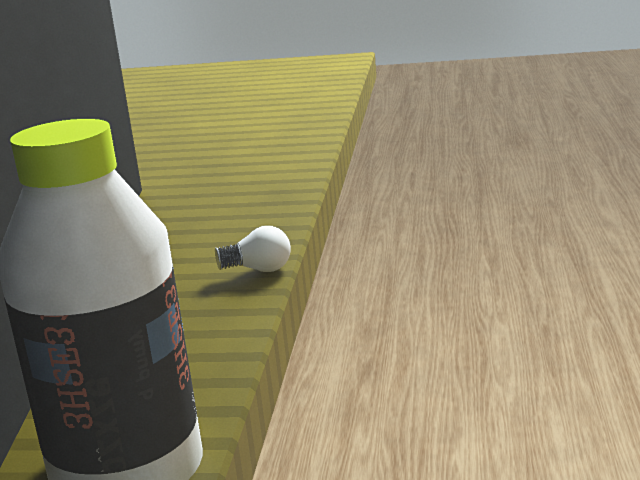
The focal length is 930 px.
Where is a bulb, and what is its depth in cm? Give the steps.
Pixel: (256, 251)
Opposite edges: (215, 249), (289, 249)
Size in pixels = 289 − 215 = 74 px
Real size ≈ 3.7 cm
Depth = focal length × real size / size in pixels = 930 × 3.7 / 74 = 46.5 cm
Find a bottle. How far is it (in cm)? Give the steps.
Pixel: (96, 314)
Opposite edges: (9, 318), (176, 291)
Size in pixels = √((176 − 9)² + (318 − 291)²) = 169 px
Real size ≈ 5.2 cm
Depth = focal length × real size / size in pixels = 930 × 5.2 / 169 = 28.6 cm
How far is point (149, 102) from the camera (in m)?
0.869
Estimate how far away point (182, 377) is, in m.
0.312
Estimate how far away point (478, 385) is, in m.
1.816
